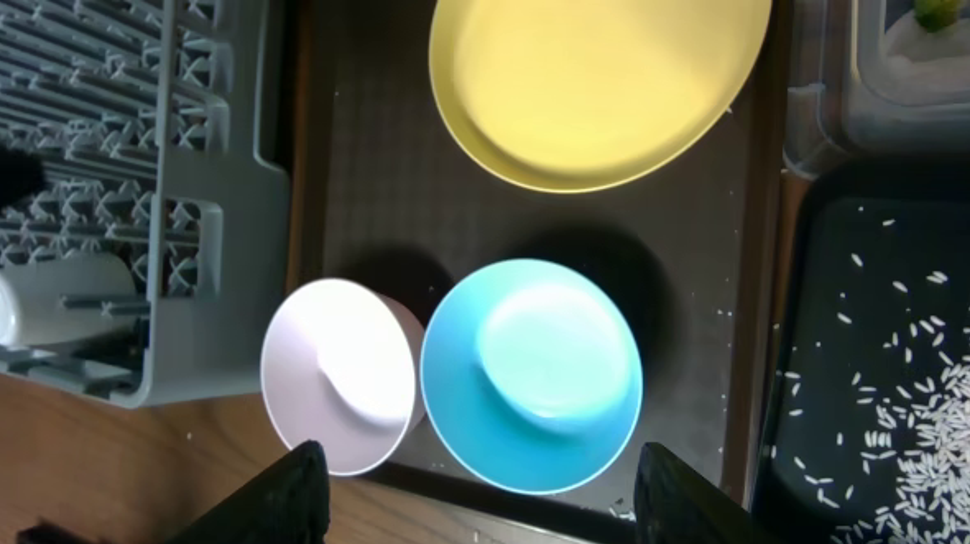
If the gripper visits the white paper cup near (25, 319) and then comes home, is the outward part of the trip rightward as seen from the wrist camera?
No
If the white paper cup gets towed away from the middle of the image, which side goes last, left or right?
Right
